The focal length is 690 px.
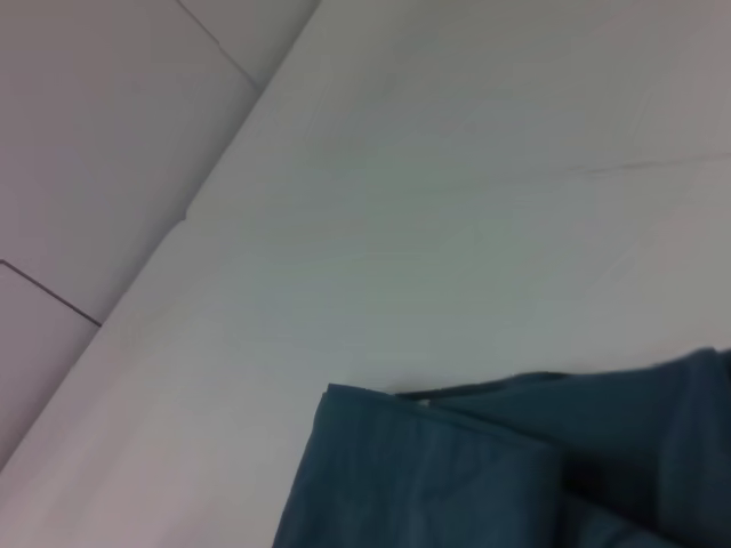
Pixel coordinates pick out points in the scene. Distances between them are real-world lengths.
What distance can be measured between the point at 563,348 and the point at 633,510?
0.327 ft

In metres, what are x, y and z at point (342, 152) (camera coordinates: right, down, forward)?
(-0.029, -0.122, 0.678)

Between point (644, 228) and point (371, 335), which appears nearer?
point (644, 228)

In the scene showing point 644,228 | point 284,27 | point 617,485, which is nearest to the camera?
point 617,485

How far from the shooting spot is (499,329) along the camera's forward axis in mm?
404

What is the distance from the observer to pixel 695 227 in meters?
0.36

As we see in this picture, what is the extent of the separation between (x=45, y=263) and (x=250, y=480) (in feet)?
1.49

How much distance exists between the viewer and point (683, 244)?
14.17 inches

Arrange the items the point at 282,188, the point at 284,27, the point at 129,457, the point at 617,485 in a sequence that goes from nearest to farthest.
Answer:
the point at 617,485
the point at 129,457
the point at 282,188
the point at 284,27

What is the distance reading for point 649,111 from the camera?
0.43 meters

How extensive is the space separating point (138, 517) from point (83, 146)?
0.46 m

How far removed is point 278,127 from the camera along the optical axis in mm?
827

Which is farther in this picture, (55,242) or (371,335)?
(55,242)

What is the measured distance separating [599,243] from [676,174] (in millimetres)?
57

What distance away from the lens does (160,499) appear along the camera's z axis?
0.52m

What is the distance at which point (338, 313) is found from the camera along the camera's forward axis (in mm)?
519

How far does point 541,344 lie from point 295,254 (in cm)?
29.4

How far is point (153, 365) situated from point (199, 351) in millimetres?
69

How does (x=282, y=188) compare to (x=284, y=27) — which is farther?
(x=284, y=27)

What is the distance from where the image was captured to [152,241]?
863mm

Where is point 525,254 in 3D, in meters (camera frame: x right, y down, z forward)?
(0.096, -0.014, 0.429)

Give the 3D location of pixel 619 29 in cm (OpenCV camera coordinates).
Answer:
(17.9, -18.0, 50.6)

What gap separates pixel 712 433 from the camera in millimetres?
283
